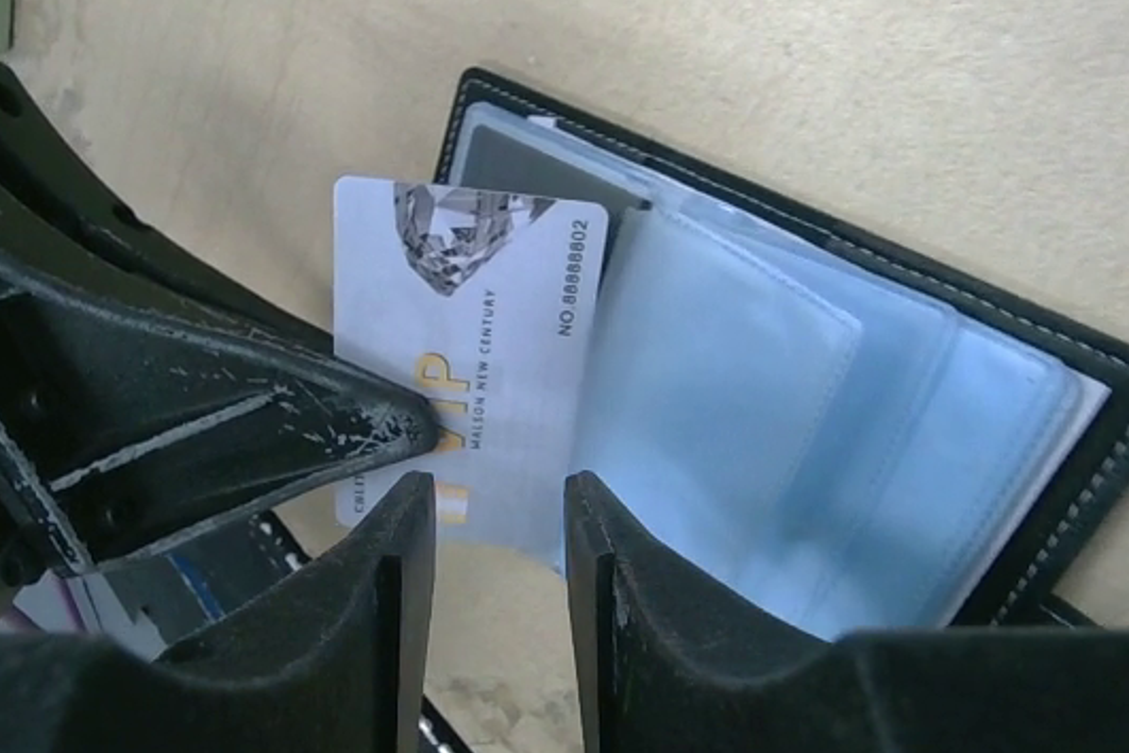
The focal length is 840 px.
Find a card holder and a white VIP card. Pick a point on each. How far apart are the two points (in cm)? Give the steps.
Card holder: at (1083, 396), depth ≈ 12.2 cm
White VIP card: at (464, 286), depth ≈ 17.1 cm
Difference in the image plane ≈ 9.6 cm
Depth difference = 17.1 − 12.2 = 4.9 cm
Distance = √(difference in the image plane² + depth difference²) = √(9.6² + 4.9²) = 10.8 cm
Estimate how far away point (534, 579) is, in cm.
22.0
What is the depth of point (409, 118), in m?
0.225
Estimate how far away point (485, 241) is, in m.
0.166
